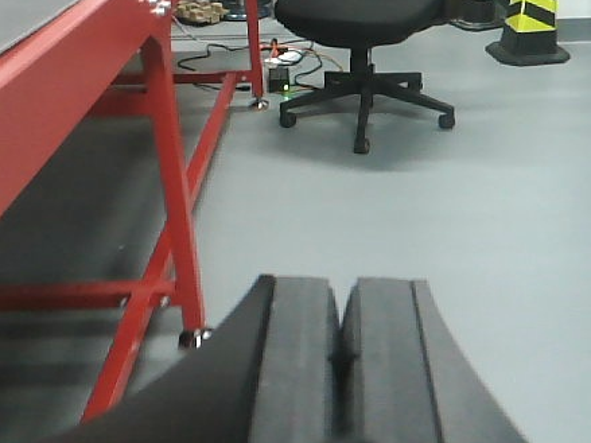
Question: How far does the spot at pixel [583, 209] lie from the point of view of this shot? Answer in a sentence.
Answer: The z-distance from the camera to the spot at pixel [583, 209] is 181.2 centimeters.

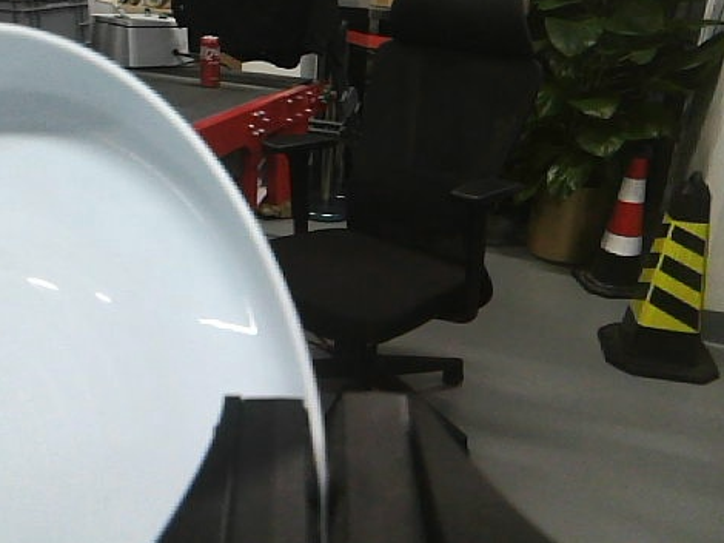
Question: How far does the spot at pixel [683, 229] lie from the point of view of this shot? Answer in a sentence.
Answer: The z-distance from the camera to the spot at pixel [683, 229] is 220.8 centimeters.

